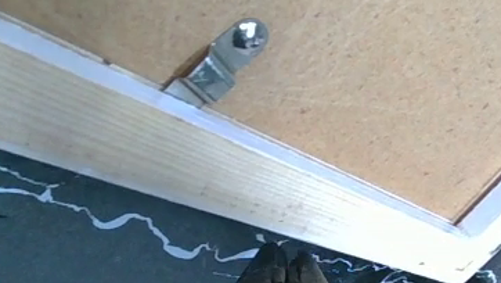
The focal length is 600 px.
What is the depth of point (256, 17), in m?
0.099
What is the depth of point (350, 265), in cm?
18.4
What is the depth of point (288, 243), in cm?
16.1
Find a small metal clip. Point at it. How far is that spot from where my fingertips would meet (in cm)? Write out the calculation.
Where the fingertips would meet: pixel (285, 255), depth ≈ 14.9 cm
Small metal clip: pixel (238, 45), depth ≈ 10.0 cm
Forward = object depth - fingertip depth = 10.0 - 14.9 = -4.9 cm
Right of the fingertips ≈ -0.7 cm
Down from the fingertips ≈ -4.1 cm
Straight-line distance = sqrt(forward^2 + right^2 + down^2) = sqrt((-4.9)^2 + (-0.7)^2 + (-4.1)^2) = 6.4 cm
